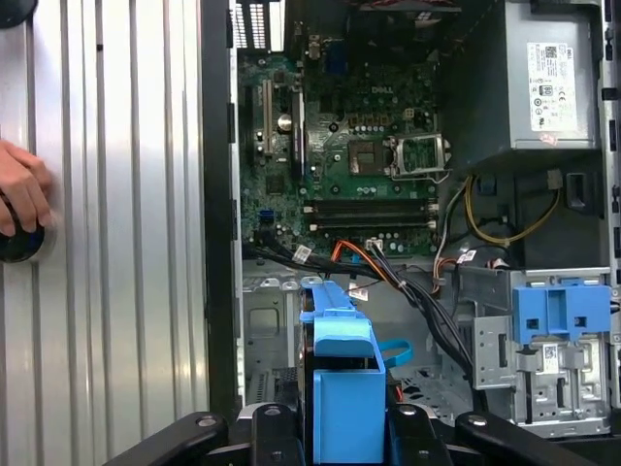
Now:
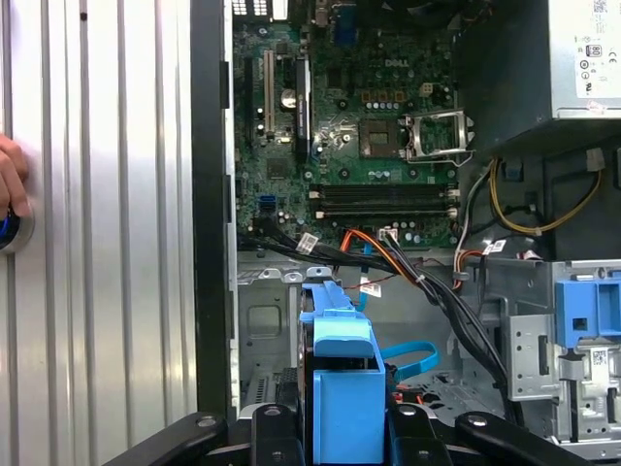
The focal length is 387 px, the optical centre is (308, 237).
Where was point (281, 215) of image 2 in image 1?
[279, 227]
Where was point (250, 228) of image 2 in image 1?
[251, 239]
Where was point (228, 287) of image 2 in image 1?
[235, 293]
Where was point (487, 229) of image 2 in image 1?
[464, 239]
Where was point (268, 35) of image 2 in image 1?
[266, 65]
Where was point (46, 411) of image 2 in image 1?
[67, 404]
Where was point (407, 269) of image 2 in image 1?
[390, 276]
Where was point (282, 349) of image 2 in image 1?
[280, 348]
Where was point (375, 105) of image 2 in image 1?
[363, 128]
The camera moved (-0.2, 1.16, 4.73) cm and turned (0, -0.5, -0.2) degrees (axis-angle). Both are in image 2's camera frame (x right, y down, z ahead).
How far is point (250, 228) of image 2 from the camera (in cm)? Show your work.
Same point in image 1: (251, 239)
Lens distortion: small
With the camera's turn undone = (251, 239) rotated by (0, 0.5, 0.2) degrees = (254, 239)
Parallax in y = 239 - 228 = 11 px
Pixels from centre = 239 - 237 = 2 px
Depth = (focal length * move down - pixels from centre * move ahead) / parallax = (387 * 1.16 - 2 * 4.73) / 11 = (448.92 - 9.46) / 11 = 439.46 / 11 = 40.0 cm
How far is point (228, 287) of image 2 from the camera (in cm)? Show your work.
Same point in image 1: (235, 293)
Lens distortion: small
With the camera's turn undone = (235, 293) rotated by (0, 0.5, 0.2) degrees = (238, 293)
Parallax in x = 238 - 228 = 10 px
Pixels from centre = 238 - 308 = -70 px
Depth = (focal length * move right - pixels from centre * move ahead) / parallax = (387 * (-0.2) - (-70) * 4.73) / 10 = (-77.4 - (-331.1)) / 10 = 253.7 / 10 = 25.4 cm
